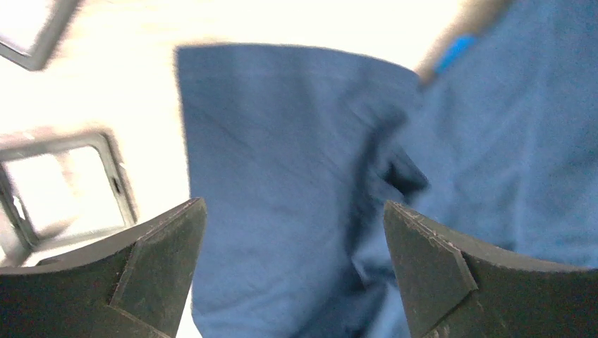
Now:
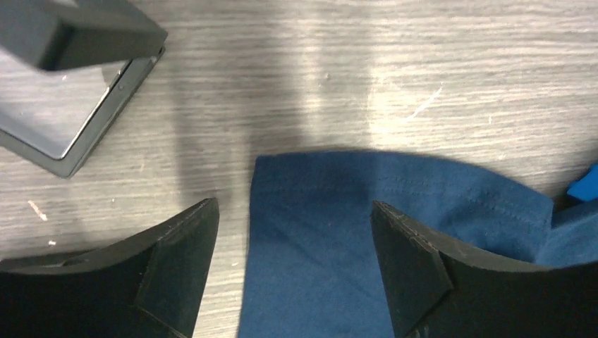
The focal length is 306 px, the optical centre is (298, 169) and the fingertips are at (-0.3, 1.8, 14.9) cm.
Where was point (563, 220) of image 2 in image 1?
[429, 86]
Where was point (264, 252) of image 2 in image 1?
[197, 135]
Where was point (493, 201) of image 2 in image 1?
[371, 76]
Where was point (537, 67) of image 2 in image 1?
out of view
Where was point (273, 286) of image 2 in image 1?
[211, 168]
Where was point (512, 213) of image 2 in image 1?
[386, 84]
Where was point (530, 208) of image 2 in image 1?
[400, 79]
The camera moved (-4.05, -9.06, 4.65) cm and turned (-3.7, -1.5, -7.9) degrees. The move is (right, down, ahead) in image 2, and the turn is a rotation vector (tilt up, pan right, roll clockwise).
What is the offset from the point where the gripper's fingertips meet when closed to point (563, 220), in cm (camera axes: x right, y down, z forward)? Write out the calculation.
In image 1: (429, 86)
Lens distortion: small
With the camera's turn undone = (429, 86) rotated by (3.7, 1.5, 7.9) degrees = (453, 83)
Disparity in y = 83 − 220 = -137 px
Pixels from centre = 83 − 169 = -86 px
Depth = (focal length × move down − pixels from centre × move ahead) / disparity = (306 × (-9.06) − (-86) × 4.65) / (-137) = (-2772.36 − (-399.9)) / (-137) = -2372.46 / (-137) = 17.3 cm
Right of the camera ≈ 15.2 cm
Down from the camera ≈ 2.9 cm
Offset = (right, down, depth) − fingertips = (15.2, 2.9, 17.3) − (-0.3, 1.8, 14.9) = (15.5, 1.1, 2.4) cm
Would closing now pinch that exact spot? no
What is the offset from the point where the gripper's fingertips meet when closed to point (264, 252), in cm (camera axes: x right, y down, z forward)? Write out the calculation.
In image 1: (197, 135)
Lens distortion: small
With the camera's turn undone = (197, 135) rotated by (3.7, 1.5, 7.9) degrees = (212, 102)
Disparity in y = 102 − 252 = -150 px
Pixels from centre = 102 − 169 = -67 px
Depth = (focal length × move down − pixels from centre × move ahead) / disparity = (306 × (-9.06) − (-67) × 4.65) / (-150) = (-2772.36 − (-311.55)) / (-150) = -2460.81 / (-150) = 16.4 cm
Right of the camera = (x − centre x) × depth / focal length = (264 − 298) × 16.4 / 306 = -1.8 cm
Down from the camera = (y − centre y) × depth / focal length = (252 − 169) × 16.4 / 306 = 4.4 cm
Offset = (right, down, depth) − fingertips = (-1.8, 4.4, 16.4) − (-0.3, 1.8, 14.9) = (-1.5, 2.6, 1.5) cm
Would closing now pinch that exact spot? no
